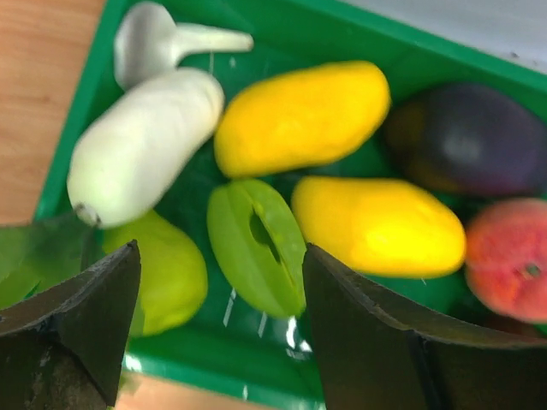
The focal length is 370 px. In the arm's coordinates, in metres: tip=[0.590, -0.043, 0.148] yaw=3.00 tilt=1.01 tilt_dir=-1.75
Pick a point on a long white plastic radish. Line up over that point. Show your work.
Long white plastic radish: at (142, 145)
Spot straight below the gripper: (212, 251)
Error right in the image ≈ -0.040 m
Error up in the image ≈ 0.054 m
Image right, in the arm's axes = (cos(yaw), sin(yaw)) = (cos(3.00), sin(3.00)) = (-0.990, 0.141)
Image up, in the arm's axes = (-sin(yaw), cos(yaw)) = (-0.141, -0.990)
Move = error right * image right + error up * image up = -0.040 * (-0.990, 0.141) + 0.054 * (-0.141, -0.990) = (0.032, -0.059) m
Target = tip + move = (0.590, -0.043) + (0.032, -0.059) = (0.622, -0.102) m
Distance to move = sqrt(0.032^2 + (-0.059)^2) = 0.067 m
Already lined up (within 0.02 m)? 0.067 >= 0.02, so no
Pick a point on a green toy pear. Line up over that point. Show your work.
Green toy pear: at (172, 273)
Spot straight below the gripper: (212, 251)
Error right in the image ≈ -0.023 m
Error up in the image ≈ -0.013 m
Image right, in the arm's axes = (cos(yaw), sin(yaw)) = (cos(3.00), sin(3.00)) = (-0.990, 0.141)
Image up, in the arm's axes = (-sin(yaw), cos(yaw)) = (-0.141, -0.990)
Move = error right * image right + error up * image up = -0.023 * (-0.990, 0.141) + (-0.013) * (-0.141, -0.990) = (0.025, 0.010) m
Target = tip + move = (0.590, -0.043) + (0.025, 0.010) = (0.615, -0.033) m
Distance to move = sqrt(0.025^2 + 0.010^2) = 0.027 m
Already lined up (within 0.02 m)? 0.027 >= 0.02, so no
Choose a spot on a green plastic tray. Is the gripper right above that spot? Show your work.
Green plastic tray: at (454, 59)
Spot straight below the gripper: (212, 251)
Error right in the image ≈ 0.148 m
Error up in the image ≈ 0.120 m
Image right, in the arm's axes = (cos(yaw), sin(yaw)) = (cos(3.00), sin(3.00)) = (-0.990, 0.141)
Image up, in the arm's axes = (-sin(yaw), cos(yaw)) = (-0.141, -0.990)
Move = error right * image right + error up * image up = 0.148 * (-0.990, 0.141) + 0.120 * (-0.141, -0.990) = (-0.163, -0.098) m
Target = tip + move = (0.590, -0.043) + (-0.163, -0.098) = (0.427, -0.141) m
Distance to move = sqrt((-0.163)^2 + (-0.098)^2) = 0.190 m
Lined up (within 0.02 m)? 0.190 >= 0.02, so no
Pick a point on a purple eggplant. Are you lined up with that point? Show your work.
Purple eggplant: at (480, 140)
Spot straight below the gripper: (212, 251)
Error right in the image ≈ 0.156 m
Error up in the image ≈ 0.067 m
Image right, in the arm's axes = (cos(yaw), sin(yaw)) = (cos(3.00), sin(3.00)) = (-0.990, 0.141)
Image up, in the arm's axes = (-sin(yaw), cos(yaw)) = (-0.141, -0.990)
Move = error right * image right + error up * image up = 0.156 * (-0.990, 0.141) + 0.067 * (-0.141, -0.990) = (-0.164, -0.044) m
Target = tip + move = (0.590, -0.043) + (-0.164, -0.044) = (0.426, -0.087) m
Distance to move = sqrt((-0.164)^2 + (-0.044)^2) = 0.170 m
Lined up (within 0.02 m)? 0.170 >= 0.02, so no
